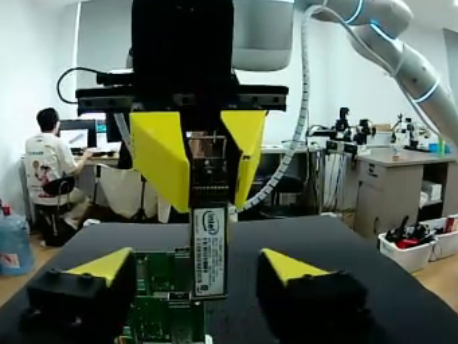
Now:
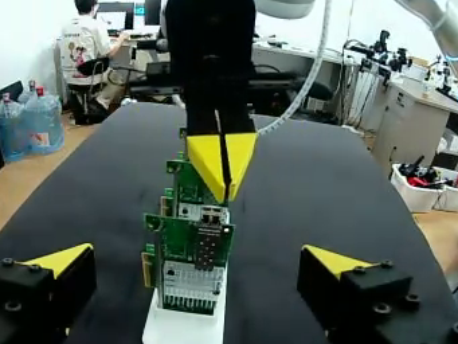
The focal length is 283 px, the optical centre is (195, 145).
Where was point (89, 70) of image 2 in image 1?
[55, 190]
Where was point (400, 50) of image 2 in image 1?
[362, 121]
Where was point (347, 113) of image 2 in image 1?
[321, 199]
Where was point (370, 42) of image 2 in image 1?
[330, 124]
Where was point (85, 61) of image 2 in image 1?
[50, 180]
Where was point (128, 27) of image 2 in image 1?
[91, 145]
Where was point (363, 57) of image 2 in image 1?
[326, 139]
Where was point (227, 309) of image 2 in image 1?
out of view
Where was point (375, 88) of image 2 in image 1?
[344, 166]
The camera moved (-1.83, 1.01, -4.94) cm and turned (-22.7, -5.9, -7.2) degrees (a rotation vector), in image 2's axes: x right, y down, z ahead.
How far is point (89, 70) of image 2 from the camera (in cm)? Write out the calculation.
In image 1: (55, 190)
Lens distortion: too large to triangulate
Depth ≈ 212.3 cm
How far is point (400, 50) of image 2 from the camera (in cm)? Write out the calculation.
In image 1: (362, 121)
Lens distortion: too large to triangulate
Depth ≈ 171.5 cm
